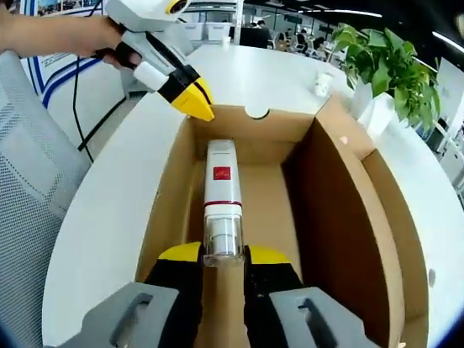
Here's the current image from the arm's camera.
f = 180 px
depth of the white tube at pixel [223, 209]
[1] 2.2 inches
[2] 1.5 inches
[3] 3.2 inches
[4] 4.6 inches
4
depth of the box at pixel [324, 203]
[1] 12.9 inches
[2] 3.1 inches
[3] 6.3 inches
3
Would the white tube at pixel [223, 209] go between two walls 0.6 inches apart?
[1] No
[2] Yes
1
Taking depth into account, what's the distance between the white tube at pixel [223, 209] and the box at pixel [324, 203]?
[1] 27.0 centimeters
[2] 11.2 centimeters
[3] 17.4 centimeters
2
